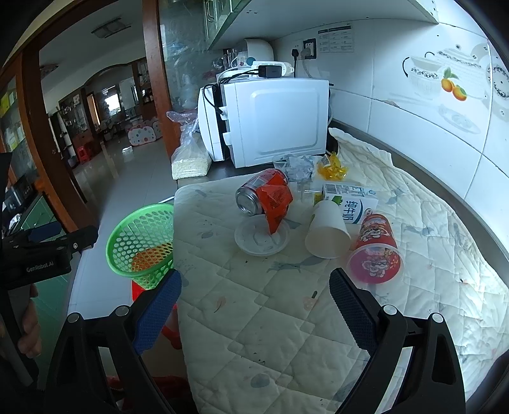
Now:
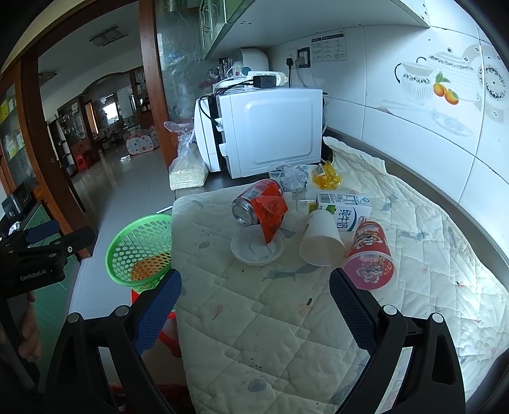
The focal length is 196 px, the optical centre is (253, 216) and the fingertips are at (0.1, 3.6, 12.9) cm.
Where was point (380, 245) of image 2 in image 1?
[387, 238]
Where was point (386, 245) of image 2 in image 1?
[393, 238]
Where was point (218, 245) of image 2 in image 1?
[221, 235]
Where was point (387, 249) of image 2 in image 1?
[394, 242]
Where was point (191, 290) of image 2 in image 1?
[194, 281]
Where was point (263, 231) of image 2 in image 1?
[267, 221]
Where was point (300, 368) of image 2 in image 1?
[305, 363]
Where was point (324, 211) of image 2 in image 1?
[330, 202]
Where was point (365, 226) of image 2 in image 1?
[372, 219]
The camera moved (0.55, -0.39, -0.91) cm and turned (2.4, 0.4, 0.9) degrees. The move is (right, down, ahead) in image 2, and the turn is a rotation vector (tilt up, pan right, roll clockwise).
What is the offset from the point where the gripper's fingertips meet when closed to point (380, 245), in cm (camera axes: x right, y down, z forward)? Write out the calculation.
In image 1: (387, 238)
Lens distortion: too large to triangulate
Estimated depth ~ 23.4 cm
Right of the camera ~ 18.0 cm
Down from the camera ~ 4.1 cm
From the fingertips = (right, down, depth) - fingertips = (18.0, 4.1, 23.4) - (0.1, 3.6, 12.9) = (17.9, 0.5, 10.5) cm
Between the fingers? no
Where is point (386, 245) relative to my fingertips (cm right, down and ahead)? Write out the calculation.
In image 1: (393, 238)
Lens distortion: too large to triangulate
Estimated depth ~ 24.6 cm
Right of the camera ~ 20.3 cm
Down from the camera ~ 4.3 cm
From the fingertips = (right, down, depth) - fingertips = (20.3, 4.3, 24.6) - (0.1, 3.6, 12.9) = (20.2, 0.7, 11.7) cm
Between the fingers? no
